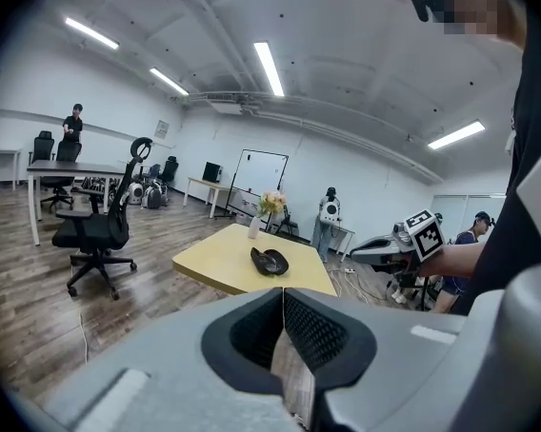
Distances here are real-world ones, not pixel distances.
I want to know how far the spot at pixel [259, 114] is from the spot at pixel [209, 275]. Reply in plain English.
The actual distance between the spot at pixel [259, 114] and the spot at pixel [209, 275] is close to 4.07 metres.

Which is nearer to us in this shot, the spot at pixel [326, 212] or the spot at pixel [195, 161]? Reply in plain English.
In the depth comparison of the spot at pixel [326, 212] and the spot at pixel [195, 161], the closer one is the spot at pixel [326, 212].

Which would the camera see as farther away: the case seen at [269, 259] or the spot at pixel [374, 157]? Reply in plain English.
Between the case seen at [269, 259] and the spot at pixel [374, 157], the more distant from the lens is the spot at pixel [374, 157].

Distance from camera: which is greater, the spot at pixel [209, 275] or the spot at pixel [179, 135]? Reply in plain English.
Comparing how far the spot at pixel [209, 275] and the spot at pixel [179, 135] are from the camera, the farther is the spot at pixel [179, 135].

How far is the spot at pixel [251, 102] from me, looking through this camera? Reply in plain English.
The estimated depth of the spot at pixel [251, 102] from the camera is 3.25 metres.

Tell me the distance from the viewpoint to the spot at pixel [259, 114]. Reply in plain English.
From the viewpoint of this photo, the spot at pixel [259, 114] is 3.33 metres away.

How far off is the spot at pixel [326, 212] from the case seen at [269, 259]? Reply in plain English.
distance from the case seen at [269, 259] to the spot at pixel [326, 212] is roughly 2.20 metres

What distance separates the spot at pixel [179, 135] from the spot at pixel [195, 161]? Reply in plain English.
distance from the spot at pixel [179, 135] to the spot at pixel [195, 161] is roughly 1.50 metres

